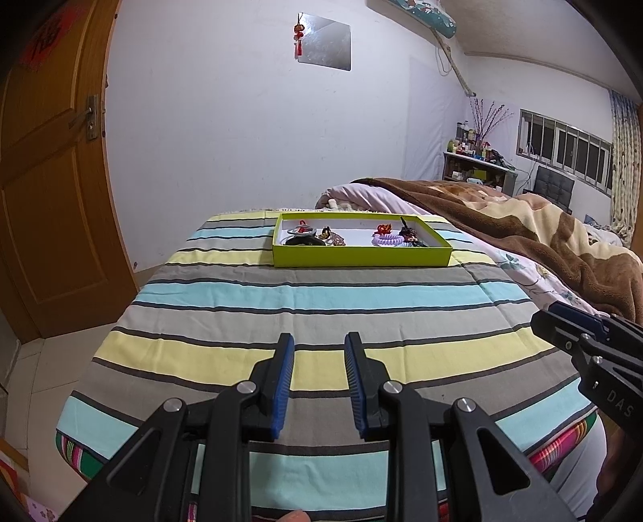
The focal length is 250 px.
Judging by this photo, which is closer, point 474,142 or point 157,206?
point 157,206

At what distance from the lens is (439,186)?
962 millimetres

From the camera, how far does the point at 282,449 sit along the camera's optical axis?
13.9cm

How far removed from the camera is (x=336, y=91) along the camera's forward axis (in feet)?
4.110

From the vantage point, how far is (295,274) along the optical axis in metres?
0.334

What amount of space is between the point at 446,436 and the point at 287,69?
62.32 inches

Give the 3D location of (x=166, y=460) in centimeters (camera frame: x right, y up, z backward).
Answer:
(-4.0, -4.8, -4.2)

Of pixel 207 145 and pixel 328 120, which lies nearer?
pixel 207 145

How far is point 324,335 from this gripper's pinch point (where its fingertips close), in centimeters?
11.4

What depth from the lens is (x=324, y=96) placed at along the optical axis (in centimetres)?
123.4

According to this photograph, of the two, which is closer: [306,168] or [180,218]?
[180,218]

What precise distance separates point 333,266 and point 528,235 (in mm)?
760

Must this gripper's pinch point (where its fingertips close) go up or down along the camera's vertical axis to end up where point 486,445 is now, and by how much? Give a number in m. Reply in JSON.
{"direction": "down", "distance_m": 0.018}

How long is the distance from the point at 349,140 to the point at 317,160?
293 millimetres

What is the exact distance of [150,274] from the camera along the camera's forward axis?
46.29 inches

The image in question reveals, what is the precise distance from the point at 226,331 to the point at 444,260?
33.2 centimetres

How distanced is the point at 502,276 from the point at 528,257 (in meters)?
0.346

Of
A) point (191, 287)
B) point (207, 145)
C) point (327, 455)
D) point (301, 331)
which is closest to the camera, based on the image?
point (327, 455)

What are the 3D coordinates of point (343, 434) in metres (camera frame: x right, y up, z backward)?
(0.018, -0.114, -0.151)

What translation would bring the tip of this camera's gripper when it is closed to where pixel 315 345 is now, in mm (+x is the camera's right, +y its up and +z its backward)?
(-2, -32, -98)

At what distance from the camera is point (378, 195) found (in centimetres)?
75.9

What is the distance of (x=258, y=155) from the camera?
1236 mm

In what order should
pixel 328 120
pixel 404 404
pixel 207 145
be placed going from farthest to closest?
pixel 328 120 → pixel 207 145 → pixel 404 404

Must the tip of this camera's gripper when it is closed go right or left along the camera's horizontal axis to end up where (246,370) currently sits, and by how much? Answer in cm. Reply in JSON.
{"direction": "left", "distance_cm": 6.3}

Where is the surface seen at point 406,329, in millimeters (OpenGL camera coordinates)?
(94, -57, -249)

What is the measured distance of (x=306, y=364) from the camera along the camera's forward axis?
8.23 inches

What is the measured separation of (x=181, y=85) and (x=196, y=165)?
1.521 ft
